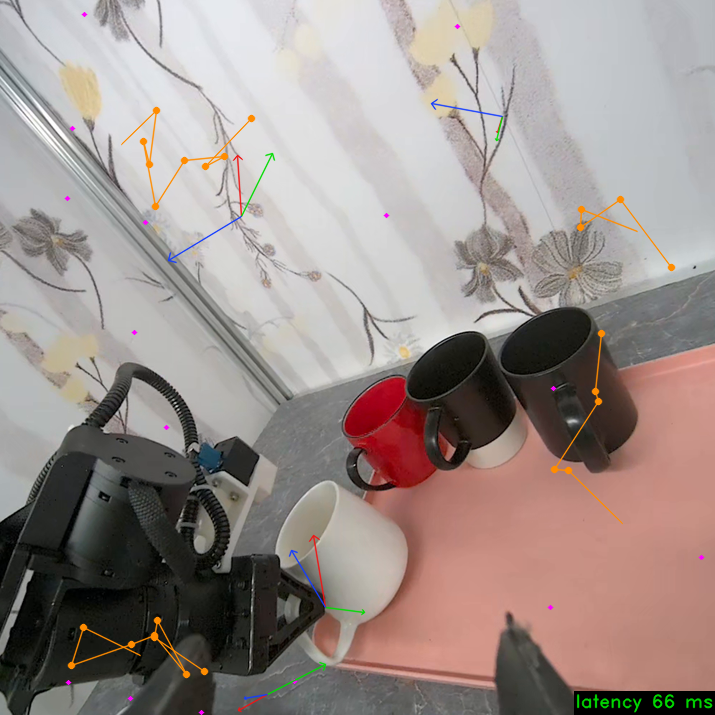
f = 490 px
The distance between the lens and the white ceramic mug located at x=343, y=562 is 39.1 centimetres.
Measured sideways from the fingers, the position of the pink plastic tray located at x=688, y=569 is 21.5 centimetres right.
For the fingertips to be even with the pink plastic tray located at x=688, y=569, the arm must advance 16.1 centimetres.
